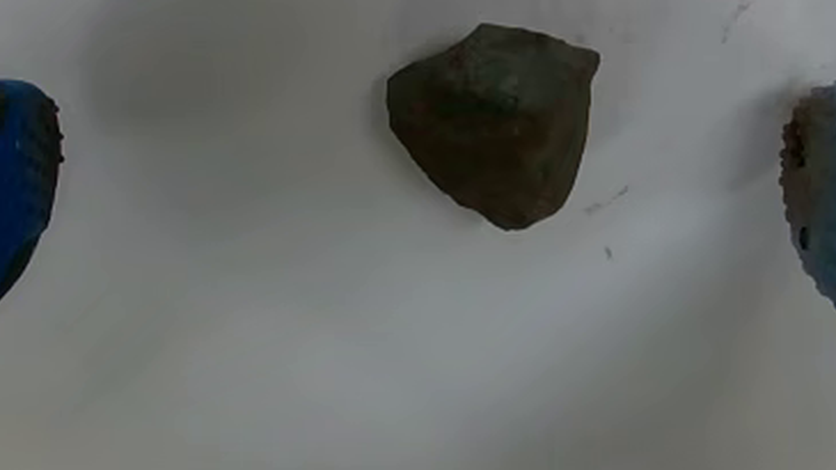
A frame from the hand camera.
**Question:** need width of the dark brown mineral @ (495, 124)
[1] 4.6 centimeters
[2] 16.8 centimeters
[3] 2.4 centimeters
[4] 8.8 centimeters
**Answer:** [3] 2.4 centimeters

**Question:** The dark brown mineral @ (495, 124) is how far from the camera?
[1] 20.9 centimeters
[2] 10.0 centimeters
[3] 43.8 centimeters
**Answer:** [2] 10.0 centimeters

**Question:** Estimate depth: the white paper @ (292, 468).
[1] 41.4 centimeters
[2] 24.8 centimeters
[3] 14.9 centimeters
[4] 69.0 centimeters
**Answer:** [3] 14.9 centimeters

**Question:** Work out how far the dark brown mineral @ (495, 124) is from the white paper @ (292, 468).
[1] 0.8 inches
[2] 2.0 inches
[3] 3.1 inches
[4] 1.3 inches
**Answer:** [3] 3.1 inches

